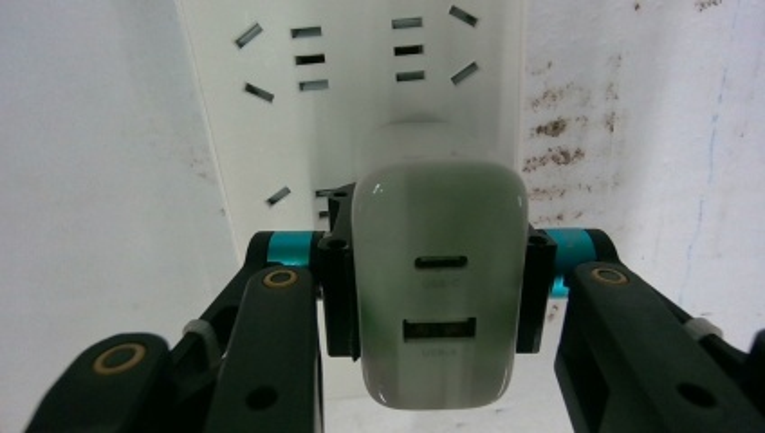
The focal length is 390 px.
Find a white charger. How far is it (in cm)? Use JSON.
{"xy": [439, 224], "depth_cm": 6.9}
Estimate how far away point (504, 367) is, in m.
0.08
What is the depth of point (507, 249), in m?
0.07
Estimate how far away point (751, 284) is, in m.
0.16
